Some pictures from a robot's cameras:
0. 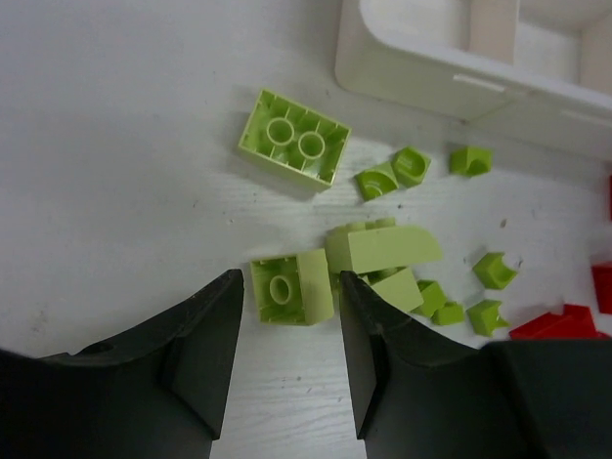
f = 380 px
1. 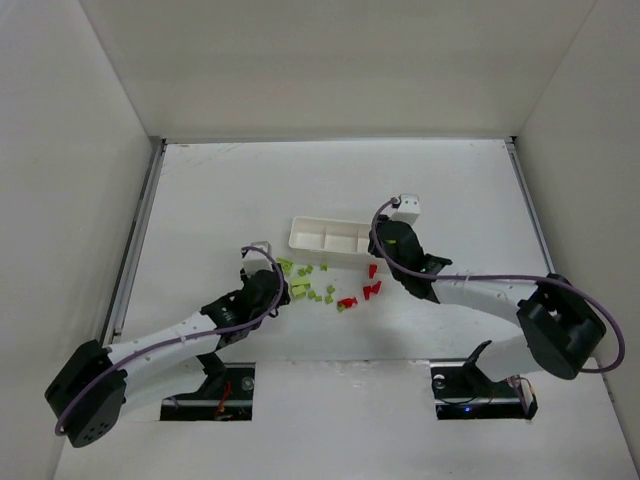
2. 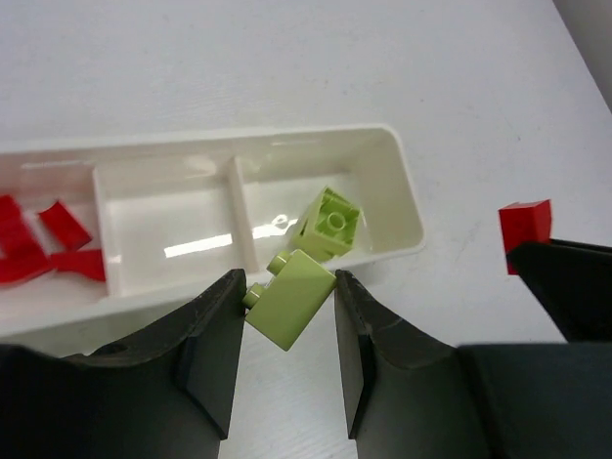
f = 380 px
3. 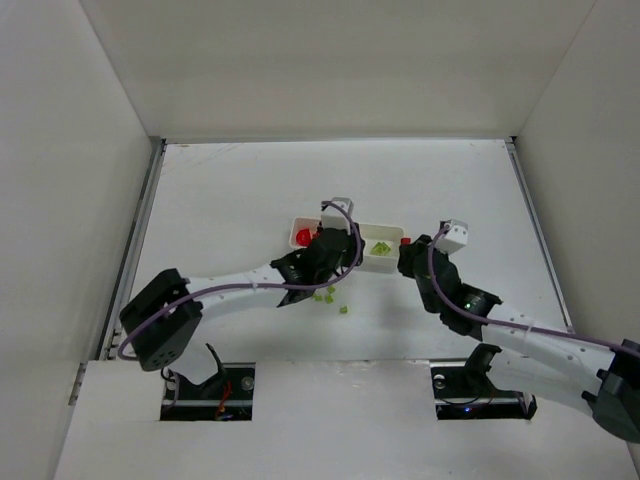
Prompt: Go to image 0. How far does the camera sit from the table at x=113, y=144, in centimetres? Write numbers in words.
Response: Eighteen centimetres.

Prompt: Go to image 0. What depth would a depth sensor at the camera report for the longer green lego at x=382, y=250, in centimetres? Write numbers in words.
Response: Eighteen centimetres.

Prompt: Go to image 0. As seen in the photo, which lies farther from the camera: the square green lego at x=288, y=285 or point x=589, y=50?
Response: Point x=589, y=50.

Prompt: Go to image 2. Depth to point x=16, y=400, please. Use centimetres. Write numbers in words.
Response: Three centimetres.

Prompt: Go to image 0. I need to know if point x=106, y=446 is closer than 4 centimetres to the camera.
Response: No.

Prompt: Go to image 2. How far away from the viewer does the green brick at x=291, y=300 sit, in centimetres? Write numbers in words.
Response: Fourteen centimetres.

